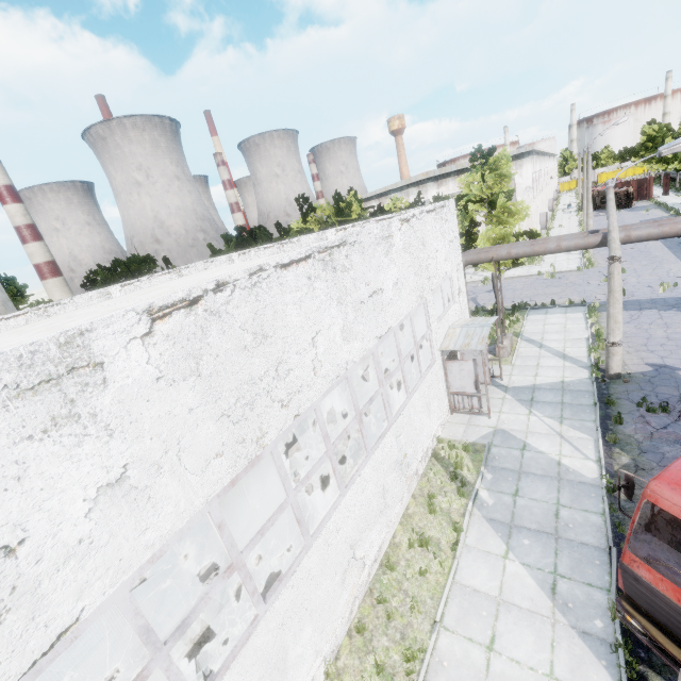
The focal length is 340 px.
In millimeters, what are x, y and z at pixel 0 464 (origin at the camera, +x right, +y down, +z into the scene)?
(-3040, 1109, 3045)

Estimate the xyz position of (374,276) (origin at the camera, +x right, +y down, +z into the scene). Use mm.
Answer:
(864, -1659, 8773)

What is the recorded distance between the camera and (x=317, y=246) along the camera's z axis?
686cm

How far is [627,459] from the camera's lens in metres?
9.88

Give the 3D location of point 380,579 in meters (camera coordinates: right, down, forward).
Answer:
(0.99, 5.90, 8.41)

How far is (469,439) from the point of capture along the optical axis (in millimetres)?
12227

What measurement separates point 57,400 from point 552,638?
917 centimetres

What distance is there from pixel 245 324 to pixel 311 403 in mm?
2179

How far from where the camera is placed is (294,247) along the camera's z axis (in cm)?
2016

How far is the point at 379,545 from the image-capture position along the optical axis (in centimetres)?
880

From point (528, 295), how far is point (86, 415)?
27108 mm

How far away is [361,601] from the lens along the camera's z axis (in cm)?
803

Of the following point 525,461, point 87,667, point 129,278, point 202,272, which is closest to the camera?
point 87,667

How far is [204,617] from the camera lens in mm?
8484

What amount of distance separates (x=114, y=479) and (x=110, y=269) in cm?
3049

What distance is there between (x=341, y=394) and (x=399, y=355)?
8.01 metres

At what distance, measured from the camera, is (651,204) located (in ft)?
151

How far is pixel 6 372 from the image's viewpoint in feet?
10.1

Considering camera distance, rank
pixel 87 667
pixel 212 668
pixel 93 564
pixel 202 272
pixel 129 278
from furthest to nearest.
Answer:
pixel 129 278
pixel 202 272
pixel 87 667
pixel 212 668
pixel 93 564

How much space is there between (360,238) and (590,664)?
371 inches

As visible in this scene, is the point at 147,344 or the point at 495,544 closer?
the point at 147,344

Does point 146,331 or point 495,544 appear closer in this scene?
point 146,331

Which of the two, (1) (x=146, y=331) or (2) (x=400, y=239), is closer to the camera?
(1) (x=146, y=331)
